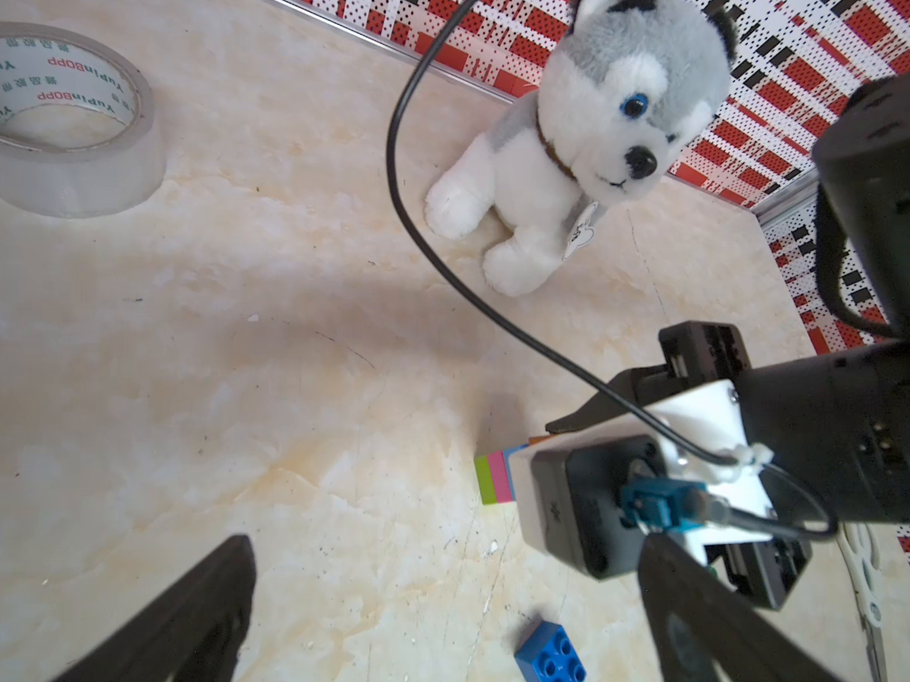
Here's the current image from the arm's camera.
Which lateral direction in the image, right or left, should the husky plush be shifted to align with the gripper?
Answer: left
gripper goes 10 cm forward, fingertips short of the husky plush? Write 1 for yes and 0 for no.
Answer: 1
